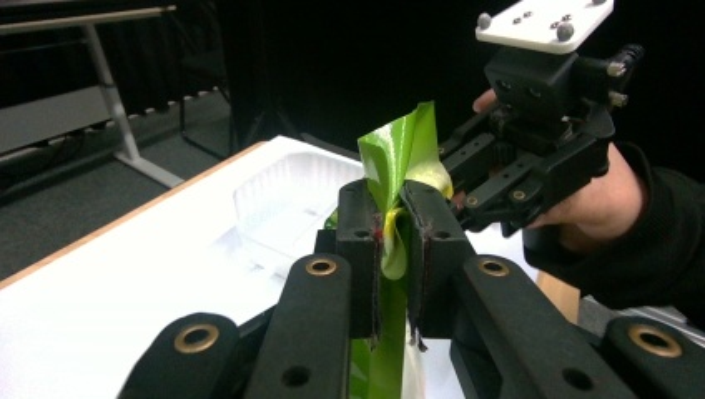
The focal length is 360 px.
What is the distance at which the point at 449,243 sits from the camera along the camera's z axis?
73 mm

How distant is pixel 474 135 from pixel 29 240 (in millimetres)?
1766

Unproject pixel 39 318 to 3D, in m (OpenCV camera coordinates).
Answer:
(-0.320, 0.121, 0.365)

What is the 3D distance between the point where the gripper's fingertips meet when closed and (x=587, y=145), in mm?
132

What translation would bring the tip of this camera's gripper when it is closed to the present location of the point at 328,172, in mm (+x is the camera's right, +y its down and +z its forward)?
(-42, -45, 376)

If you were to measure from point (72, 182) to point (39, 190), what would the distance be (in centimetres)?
12.7

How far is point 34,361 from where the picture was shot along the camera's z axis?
12.98 inches

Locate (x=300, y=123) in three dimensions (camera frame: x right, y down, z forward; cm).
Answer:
(-20.2, -29.3, 138.9)

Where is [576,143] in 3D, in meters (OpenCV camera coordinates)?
(0.115, -0.029, 0.184)

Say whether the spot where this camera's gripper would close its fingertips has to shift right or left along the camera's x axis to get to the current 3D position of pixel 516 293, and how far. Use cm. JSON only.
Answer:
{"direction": "right", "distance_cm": 1.9}

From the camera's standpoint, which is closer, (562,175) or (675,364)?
(675,364)

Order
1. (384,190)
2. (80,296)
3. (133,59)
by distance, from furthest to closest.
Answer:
(133,59) → (80,296) → (384,190)

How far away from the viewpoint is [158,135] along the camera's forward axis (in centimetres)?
211.8

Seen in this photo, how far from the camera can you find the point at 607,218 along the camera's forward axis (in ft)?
0.71

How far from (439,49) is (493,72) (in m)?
0.77

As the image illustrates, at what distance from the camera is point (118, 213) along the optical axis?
5.048ft

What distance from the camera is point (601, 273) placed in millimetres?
245

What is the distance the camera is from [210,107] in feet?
8.12

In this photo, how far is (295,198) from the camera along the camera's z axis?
517mm

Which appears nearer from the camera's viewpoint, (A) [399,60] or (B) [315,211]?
(B) [315,211]

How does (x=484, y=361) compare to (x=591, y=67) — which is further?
(x=591, y=67)

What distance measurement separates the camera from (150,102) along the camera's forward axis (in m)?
2.31

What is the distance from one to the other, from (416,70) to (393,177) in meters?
0.94

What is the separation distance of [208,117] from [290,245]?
2.15 meters

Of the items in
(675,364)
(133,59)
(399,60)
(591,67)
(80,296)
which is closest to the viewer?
(675,364)

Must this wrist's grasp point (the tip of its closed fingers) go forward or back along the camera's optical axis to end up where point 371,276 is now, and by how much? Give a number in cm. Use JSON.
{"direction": "back", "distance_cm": 3.6}

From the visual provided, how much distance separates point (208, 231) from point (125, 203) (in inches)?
54.36
